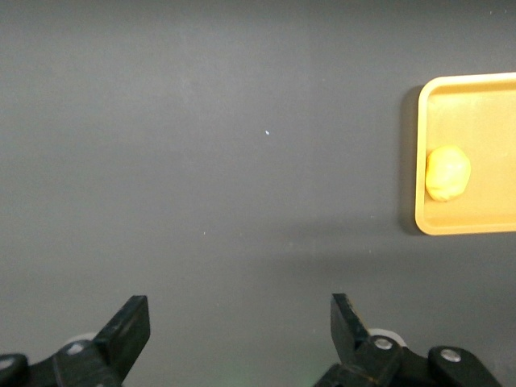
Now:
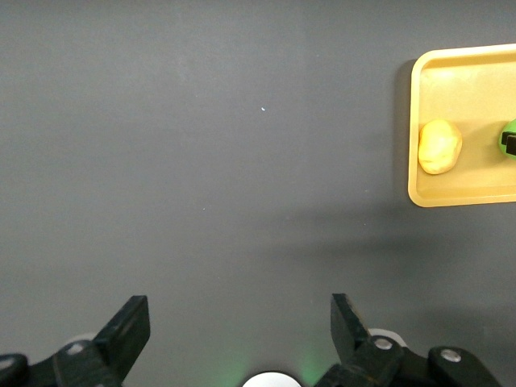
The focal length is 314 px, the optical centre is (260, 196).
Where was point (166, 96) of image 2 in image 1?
[168, 117]
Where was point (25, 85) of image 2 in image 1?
[24, 104]
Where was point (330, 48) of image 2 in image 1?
[336, 73]
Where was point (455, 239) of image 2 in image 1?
[463, 267]
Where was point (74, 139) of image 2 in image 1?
[72, 160]
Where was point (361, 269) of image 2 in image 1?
[366, 298]
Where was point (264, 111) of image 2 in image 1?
[268, 135]
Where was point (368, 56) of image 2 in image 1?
[374, 81]
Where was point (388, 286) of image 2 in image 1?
[394, 315]
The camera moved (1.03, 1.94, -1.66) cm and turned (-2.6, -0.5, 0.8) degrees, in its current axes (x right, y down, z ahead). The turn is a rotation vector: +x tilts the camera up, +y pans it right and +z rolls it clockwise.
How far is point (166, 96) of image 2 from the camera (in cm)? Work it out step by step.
Match in image 1: (168, 117)
Lens distortion: small
Without the rotation = (168, 117) rotated by (2.6, 0.5, -0.8) degrees = (169, 103)
Parallax in y = 103 − 96 = 7 px, too small to triangulate
Estimated depth ≈ 55.3 cm
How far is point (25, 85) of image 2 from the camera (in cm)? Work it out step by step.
Match in image 1: (24, 104)
Lens distortion: small
Without the rotation = (24, 104) rotated by (2.6, 0.5, -0.8) degrees = (24, 92)
Parallax in y = 92 − 85 = 7 px, too small to triangulate
Estimated depth ≈ 55.2 cm
